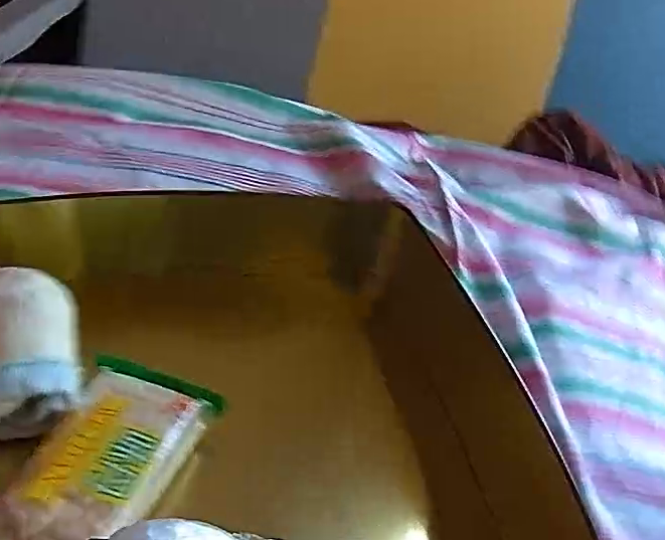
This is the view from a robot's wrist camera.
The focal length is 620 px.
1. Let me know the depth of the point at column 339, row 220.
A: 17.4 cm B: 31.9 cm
B
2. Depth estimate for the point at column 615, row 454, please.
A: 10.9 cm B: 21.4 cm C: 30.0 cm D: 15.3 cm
C
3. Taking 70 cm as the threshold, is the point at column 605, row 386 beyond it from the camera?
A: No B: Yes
A
